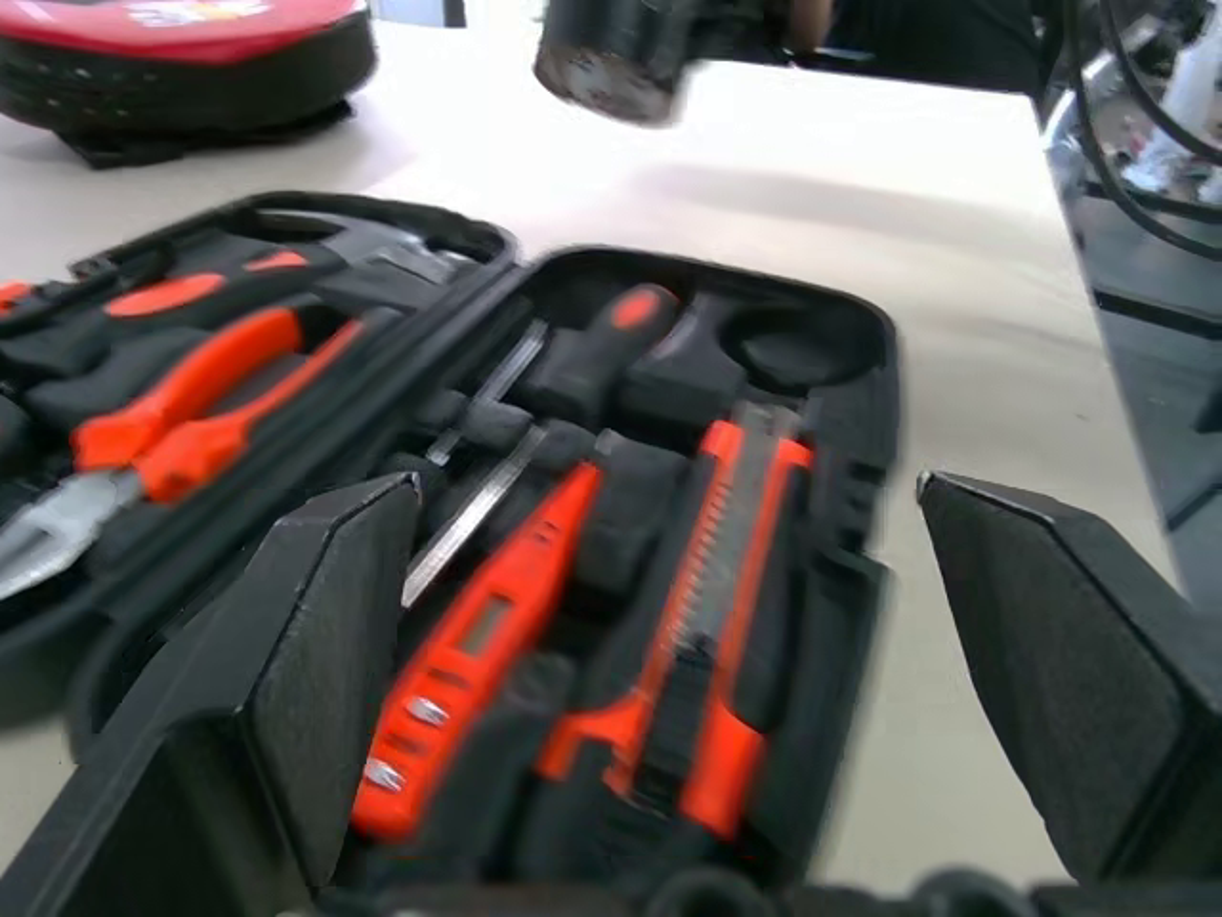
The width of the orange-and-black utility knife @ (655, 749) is 4 centimetres.
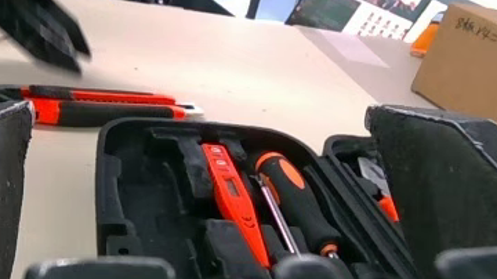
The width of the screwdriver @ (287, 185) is 2 centimetres.
